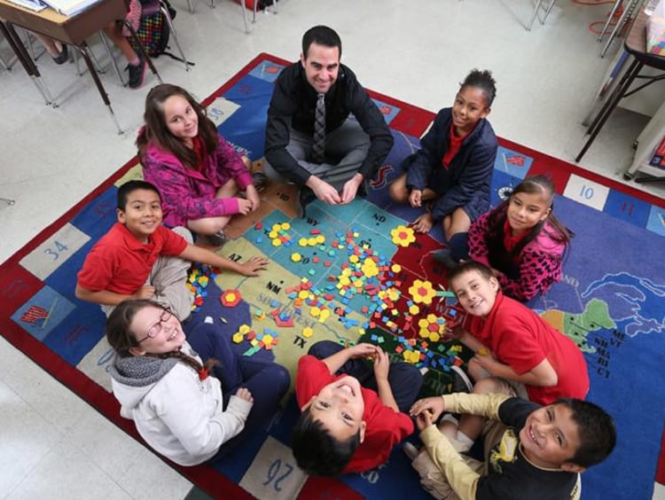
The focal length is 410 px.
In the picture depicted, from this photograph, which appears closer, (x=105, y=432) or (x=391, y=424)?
(x=391, y=424)

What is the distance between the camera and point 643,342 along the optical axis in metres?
1.79

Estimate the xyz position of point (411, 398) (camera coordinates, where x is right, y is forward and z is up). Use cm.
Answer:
(30, 153, -55)

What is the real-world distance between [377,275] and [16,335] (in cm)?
162

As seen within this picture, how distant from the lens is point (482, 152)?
1.87m

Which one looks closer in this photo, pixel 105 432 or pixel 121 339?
pixel 121 339

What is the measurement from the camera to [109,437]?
157 cm

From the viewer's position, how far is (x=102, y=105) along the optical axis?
2.76m

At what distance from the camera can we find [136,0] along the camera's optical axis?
8.93 feet

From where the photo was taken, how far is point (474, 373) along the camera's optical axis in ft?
5.32

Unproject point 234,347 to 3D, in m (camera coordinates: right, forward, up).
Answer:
(-0.42, 1.75, -0.42)

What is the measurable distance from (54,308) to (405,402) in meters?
1.60

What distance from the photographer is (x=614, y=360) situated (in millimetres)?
1738

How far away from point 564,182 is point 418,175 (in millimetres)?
919

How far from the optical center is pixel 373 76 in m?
2.96

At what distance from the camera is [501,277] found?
1.82m

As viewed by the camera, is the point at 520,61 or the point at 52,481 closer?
the point at 52,481

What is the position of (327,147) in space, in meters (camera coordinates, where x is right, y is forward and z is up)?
(-0.03, 2.25, 0.56)

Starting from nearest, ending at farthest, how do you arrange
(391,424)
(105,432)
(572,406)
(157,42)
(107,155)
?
(572,406) < (391,424) < (105,432) < (107,155) < (157,42)

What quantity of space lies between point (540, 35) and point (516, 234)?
252cm

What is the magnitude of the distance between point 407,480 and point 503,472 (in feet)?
1.30

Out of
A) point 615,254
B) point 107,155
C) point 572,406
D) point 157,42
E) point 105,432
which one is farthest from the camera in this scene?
point 157,42

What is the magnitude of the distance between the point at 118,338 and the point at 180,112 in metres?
0.98
